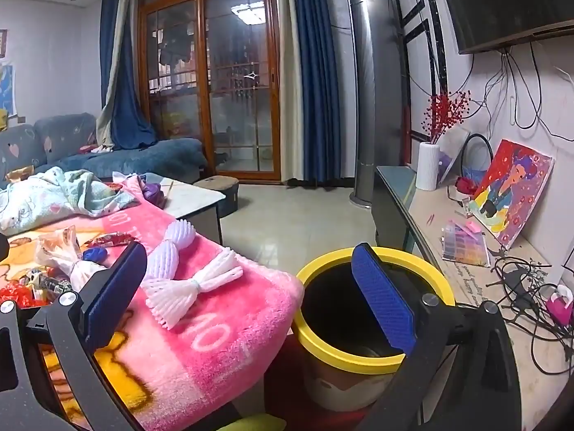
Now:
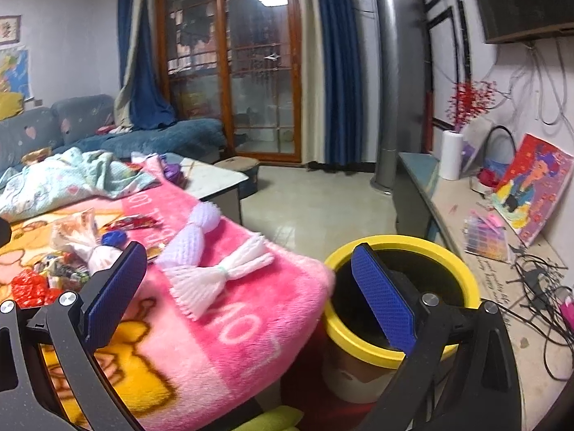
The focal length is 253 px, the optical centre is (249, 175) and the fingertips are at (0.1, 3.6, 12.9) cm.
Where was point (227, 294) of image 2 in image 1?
[199, 305]
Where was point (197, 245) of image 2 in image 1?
[172, 260]
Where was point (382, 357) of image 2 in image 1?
[361, 364]
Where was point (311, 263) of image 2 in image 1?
[281, 275]
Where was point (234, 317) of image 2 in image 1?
[206, 326]
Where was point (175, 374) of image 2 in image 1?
[151, 379]
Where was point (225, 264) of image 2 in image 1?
[198, 277]
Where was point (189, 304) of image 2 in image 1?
[163, 314]
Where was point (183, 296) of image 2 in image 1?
[157, 306]
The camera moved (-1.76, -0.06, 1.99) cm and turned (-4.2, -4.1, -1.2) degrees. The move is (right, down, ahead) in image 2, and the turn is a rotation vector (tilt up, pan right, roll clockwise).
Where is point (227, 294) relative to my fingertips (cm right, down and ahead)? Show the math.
Match in image 1: (199, 305)
Lens distortion: too large to triangulate
Depth ≈ 27.2 cm
Right of the camera ≈ -2.6 cm
Down from the camera ≈ 13.9 cm
Offset = (right, down, depth) - fingertips = (-2.6, 13.9, 27.2) - (0.1, 3.6, 12.9) = (-2.7, 10.3, 14.3) cm
Would closing now pinch that exact spot? no
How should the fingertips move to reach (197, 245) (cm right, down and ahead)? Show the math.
Match in image 1: (172, 260)
Lens distortion: small
Corrected for the turn = (172, 260) rotated by (4.2, 4.1, 1.2) degrees = (191, 237)
Shift in y = 237 - 245 = -8 px, too small to triangulate
Depth ≈ 32.9 cm
Right of the camera ≈ -7.1 cm
Down from the camera ≈ 9.5 cm
Offset = (right, down, depth) - fingertips = (-7.1, 9.5, 32.9) - (0.1, 3.6, 12.9) = (-7.2, 5.9, 20.0) cm
Would closing now pinch that exact spot? no
